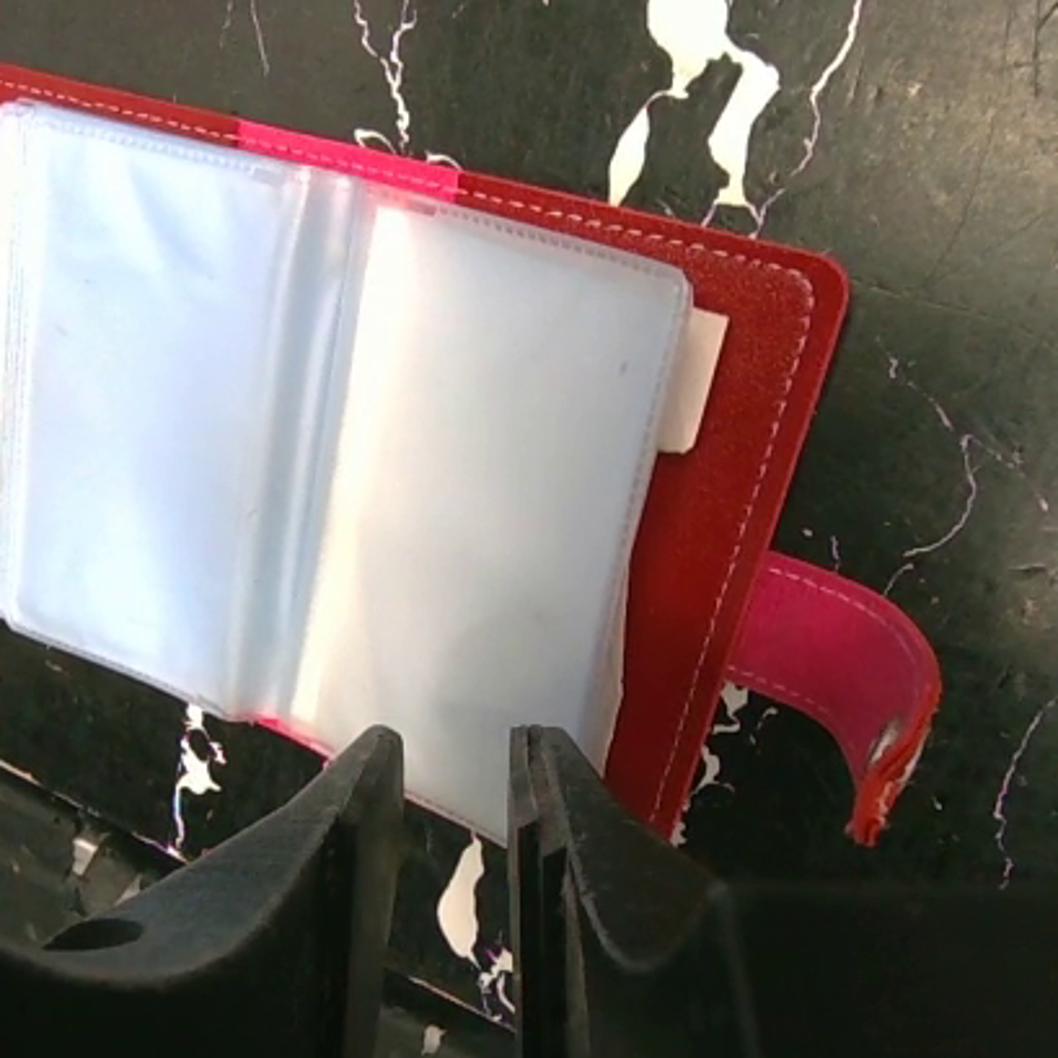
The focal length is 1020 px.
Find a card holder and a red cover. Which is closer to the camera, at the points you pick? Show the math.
Card holder: pixel (314, 433), depth: about 16.5 cm
Red cover: pixel (821, 645), depth: about 14.5 cm
Depths: 14.5 < 16.5
Closer: red cover
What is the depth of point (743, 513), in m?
0.145
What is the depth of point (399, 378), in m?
0.157
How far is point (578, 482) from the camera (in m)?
0.149
